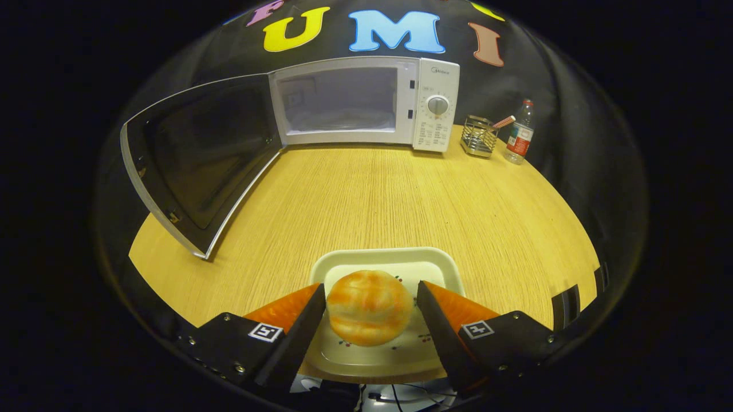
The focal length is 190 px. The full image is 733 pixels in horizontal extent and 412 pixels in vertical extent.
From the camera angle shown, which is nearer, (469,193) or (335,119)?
(469,193)

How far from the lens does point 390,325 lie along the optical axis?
0.368 ft

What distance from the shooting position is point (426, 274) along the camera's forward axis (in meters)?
0.184

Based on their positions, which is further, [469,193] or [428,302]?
[469,193]

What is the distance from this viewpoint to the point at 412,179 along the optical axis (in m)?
0.316

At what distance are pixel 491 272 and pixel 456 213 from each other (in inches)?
4.38

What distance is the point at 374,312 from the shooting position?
0.114 meters

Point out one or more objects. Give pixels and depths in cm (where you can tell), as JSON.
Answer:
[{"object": "microwave", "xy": [366, 103], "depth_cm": 33.2}, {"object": "wire holder", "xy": [480, 136]}, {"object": "pale tray", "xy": [440, 265], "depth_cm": 18.7}, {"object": "bottle", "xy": [520, 139], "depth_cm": 32.2}, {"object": "wooden counter", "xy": [389, 201], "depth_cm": 27.6}, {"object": "round bun", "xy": [367, 306], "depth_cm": 11.5}]

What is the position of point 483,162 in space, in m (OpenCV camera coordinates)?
(0.265, -0.138, 0.374)

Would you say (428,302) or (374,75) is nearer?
(428,302)

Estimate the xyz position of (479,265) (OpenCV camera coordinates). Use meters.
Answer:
(0.127, 0.071, 0.187)

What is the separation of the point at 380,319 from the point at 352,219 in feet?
0.522

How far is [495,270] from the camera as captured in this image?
0.179m

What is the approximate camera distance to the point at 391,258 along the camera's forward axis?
0.191m

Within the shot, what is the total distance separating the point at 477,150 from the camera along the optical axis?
15.10 inches

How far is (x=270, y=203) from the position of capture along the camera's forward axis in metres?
0.273

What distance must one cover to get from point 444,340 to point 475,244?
6.65 inches

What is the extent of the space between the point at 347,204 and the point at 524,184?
381 mm
